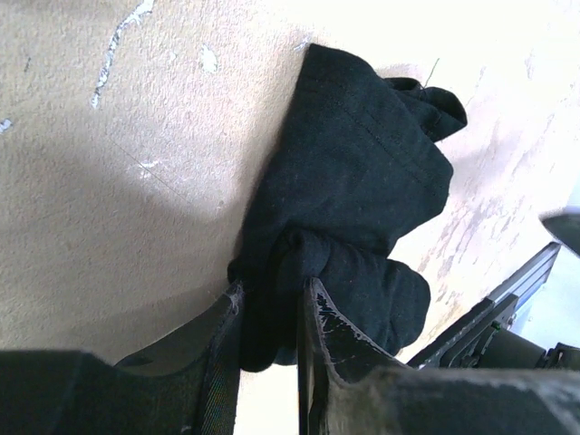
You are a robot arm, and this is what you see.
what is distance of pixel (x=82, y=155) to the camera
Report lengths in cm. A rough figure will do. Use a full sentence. In this image, the depth of pixel (x=82, y=155) is roughly 10 centimeters.
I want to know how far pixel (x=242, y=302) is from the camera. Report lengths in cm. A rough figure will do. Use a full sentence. In this image, the depth of pixel (x=242, y=302) is roughly 12 centimeters.
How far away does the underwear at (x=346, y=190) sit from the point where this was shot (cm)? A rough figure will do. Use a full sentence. The underwear at (x=346, y=190) appears at a camera distance of 16 centimeters.
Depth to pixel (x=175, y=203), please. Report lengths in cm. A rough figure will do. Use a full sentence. The image puts pixel (x=175, y=203) at a depth of 12 centimeters.
